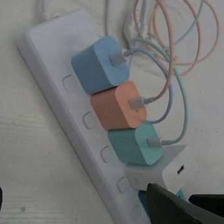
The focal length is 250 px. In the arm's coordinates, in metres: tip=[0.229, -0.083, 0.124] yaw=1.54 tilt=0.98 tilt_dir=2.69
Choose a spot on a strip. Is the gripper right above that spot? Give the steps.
Strip: pixel (64, 61)
Going straight down, the gripper lands at: (17, 172)
Gap right in the image ≈ 0.035 m
Gap up in the image ≈ 0.107 m
Image right, in the arm's axes = (cos(yaw), sin(yaw)) = (cos(1.54), sin(1.54)) = (0.031, 1.000)
Image up, in the arm's axes = (-sin(yaw), cos(yaw)) = (-1.000, 0.031)
Move = gap right * image right + gap up * image up = 0.035 * (0.031, 1.000) + 0.107 * (-1.000, 0.031) = (-0.106, 0.038) m
New position = tip + move = (0.229, -0.083) + (-0.106, 0.038) = (0.123, -0.045) m
Length of the move = sqrt((-0.106)^2 + 0.038^2) = 0.113 m
Lined up (within 0.02 m)? 0.113 >= 0.02, so no
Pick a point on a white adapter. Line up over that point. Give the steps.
White adapter: pixel (166, 172)
Going straight down, the gripper lands at: (17, 172)
Gap right in the image ≈ 0.117 m
Gap up in the image ≈ 0.002 m
Image right, in the arm's axes = (cos(yaw), sin(yaw)) = (cos(1.54), sin(1.54)) = (0.031, 1.000)
Image up, in the arm's axes = (-sin(yaw), cos(yaw)) = (-1.000, 0.031)
Move = gap right * image right + gap up * image up = 0.117 * (0.031, 1.000) + 0.002 * (-1.000, 0.031) = (0.002, 0.117) m
New position = tip + move = (0.229, -0.083) + (0.002, 0.117) = (0.231, 0.034) m
Length of the move = sqrt(0.002^2 + 0.117^2) = 0.117 m
Lined up already (within 0.02 m)? 0.117 >= 0.02, so no
